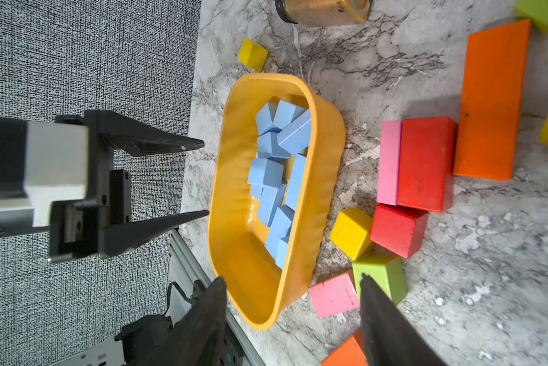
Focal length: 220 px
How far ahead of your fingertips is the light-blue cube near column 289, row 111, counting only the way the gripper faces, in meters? Around 0.188m.
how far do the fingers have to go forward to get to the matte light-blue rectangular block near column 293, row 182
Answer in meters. Around 0.156m.
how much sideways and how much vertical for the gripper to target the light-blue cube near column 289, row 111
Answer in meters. Left by 0.007m / up by 0.027m.
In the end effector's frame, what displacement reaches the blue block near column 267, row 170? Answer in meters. Left by 0.035m / down by 0.042m / forward by 0.185m.
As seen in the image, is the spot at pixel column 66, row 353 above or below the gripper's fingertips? Below.
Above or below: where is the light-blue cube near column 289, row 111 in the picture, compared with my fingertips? Above.
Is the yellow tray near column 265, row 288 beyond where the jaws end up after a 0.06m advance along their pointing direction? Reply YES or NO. YES.
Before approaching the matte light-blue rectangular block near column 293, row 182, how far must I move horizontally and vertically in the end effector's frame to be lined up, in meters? Left by 0.002m / down by 0.042m.
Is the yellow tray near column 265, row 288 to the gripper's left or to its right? Left.
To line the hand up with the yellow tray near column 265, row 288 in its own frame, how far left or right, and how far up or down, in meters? Left by 0.037m / down by 0.166m.
